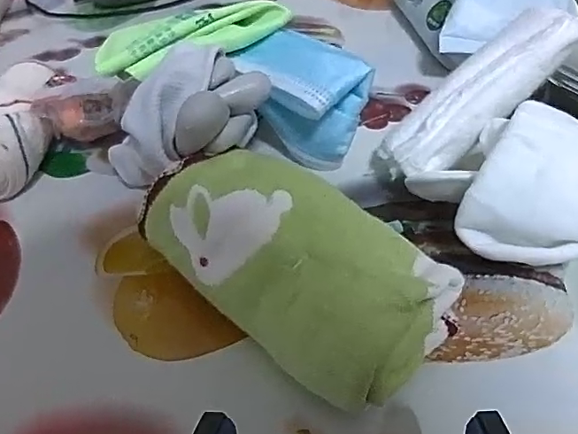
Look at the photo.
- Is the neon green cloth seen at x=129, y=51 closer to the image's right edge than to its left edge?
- No
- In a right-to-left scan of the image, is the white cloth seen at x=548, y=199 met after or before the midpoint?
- Before
